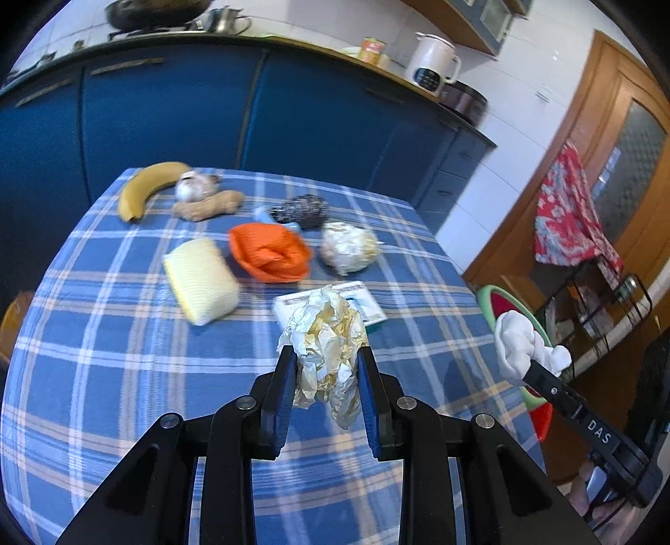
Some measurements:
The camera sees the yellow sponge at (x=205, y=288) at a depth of 19 centimeters.
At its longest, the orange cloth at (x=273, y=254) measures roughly 7 centimeters.
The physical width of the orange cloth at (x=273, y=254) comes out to 5 centimeters.
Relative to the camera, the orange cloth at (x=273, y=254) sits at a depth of 20 centimeters.
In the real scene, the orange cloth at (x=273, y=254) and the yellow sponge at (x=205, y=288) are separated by 6 centimeters, point to point.
